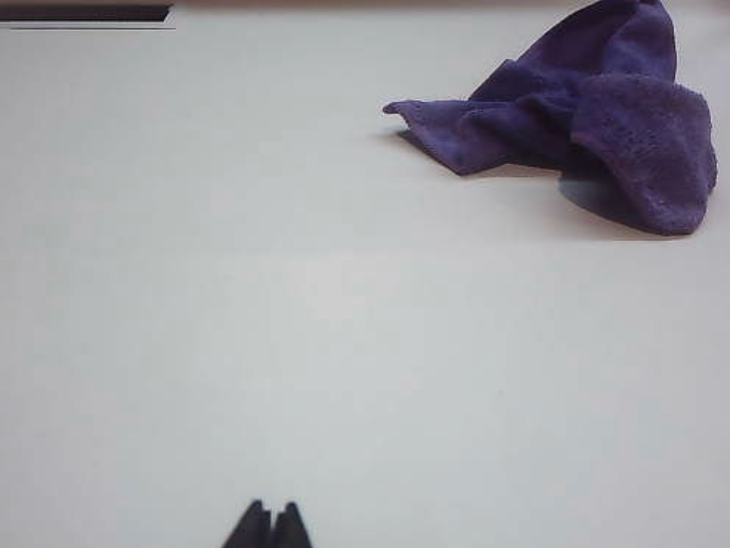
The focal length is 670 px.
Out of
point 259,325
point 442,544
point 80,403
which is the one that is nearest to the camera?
point 442,544

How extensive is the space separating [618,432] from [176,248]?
218mm

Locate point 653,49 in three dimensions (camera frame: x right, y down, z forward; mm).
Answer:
(195, -152, 464)

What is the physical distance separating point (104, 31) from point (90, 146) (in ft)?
0.704

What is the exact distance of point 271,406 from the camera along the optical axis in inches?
10.18

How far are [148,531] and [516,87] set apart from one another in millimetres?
344

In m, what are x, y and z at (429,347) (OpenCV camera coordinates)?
(0.027, 0.031, 0.286)

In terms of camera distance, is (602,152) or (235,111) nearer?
(602,152)

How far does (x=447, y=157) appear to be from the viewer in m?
0.407

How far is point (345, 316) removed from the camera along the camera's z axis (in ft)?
0.984

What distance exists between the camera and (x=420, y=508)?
22.7 cm

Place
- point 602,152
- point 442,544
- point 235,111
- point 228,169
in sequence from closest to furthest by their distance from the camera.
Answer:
point 442,544 < point 602,152 < point 228,169 < point 235,111

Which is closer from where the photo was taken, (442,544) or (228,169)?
(442,544)

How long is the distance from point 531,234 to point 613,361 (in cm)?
9.1

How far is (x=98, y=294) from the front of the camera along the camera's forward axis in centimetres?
30.8

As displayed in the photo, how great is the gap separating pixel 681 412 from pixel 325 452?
0.136m

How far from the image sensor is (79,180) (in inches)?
15.17

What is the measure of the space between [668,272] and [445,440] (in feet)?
0.508

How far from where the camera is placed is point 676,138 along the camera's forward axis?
34.9 centimetres

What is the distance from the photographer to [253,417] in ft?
0.835

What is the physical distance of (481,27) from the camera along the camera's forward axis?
1.966ft

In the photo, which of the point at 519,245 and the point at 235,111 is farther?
the point at 235,111

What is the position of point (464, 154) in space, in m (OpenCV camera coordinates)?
(0.059, -0.071, 0.400)
